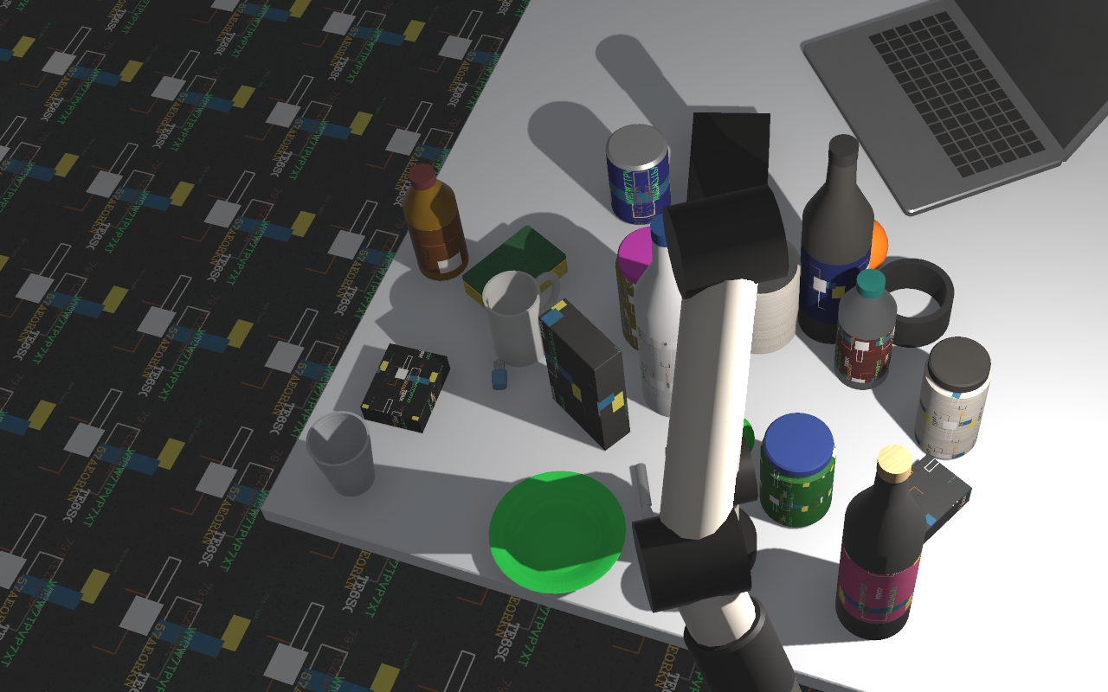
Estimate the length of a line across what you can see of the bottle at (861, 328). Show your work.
Real span ≈ 6.1 cm
Endpoints: (837, 326), (894, 332)
Span in the image = sqrt((894 - 837)^2 + (332 - 326)^2) = 57 px
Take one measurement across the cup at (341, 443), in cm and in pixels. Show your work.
Real span ≈ 9.3 cm
Endpoints: (322, 417), (371, 484)
Span in the image = sqrt((371 - 322)^2 + (484 - 417)^2) = 83 px
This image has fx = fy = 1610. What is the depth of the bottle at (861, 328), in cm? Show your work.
Distance = focal length * real span / span in the image = 1610 * 6.1 / 57 = 172.3 cm
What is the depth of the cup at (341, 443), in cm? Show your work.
Distance = focal length * real span / span in the image = 1610 * 9.3 / 83 = 180.4 cm
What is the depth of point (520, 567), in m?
1.718
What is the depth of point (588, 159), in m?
2.048
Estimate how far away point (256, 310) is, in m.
2.991
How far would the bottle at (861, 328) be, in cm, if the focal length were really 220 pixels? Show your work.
Distance = focal length * real span / span in the image = 220 * 6.1 / 57 = 23.5 cm
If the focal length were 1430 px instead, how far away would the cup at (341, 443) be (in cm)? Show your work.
Distance = focal length * real span / span in the image = 1430 * 9.3 / 83 = 160.2 cm
